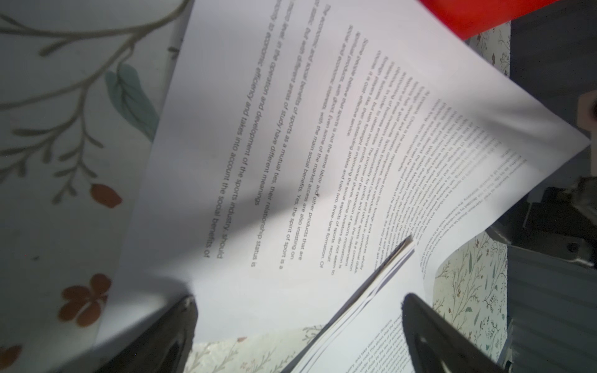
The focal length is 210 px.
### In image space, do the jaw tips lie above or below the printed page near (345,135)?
In the photo, the jaw tips are below the printed page near (345,135).

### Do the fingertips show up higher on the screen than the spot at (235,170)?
No.

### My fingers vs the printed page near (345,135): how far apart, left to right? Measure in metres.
From here, 0.033 m to the right.

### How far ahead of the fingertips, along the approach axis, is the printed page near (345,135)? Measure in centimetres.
It's 8.0 cm.

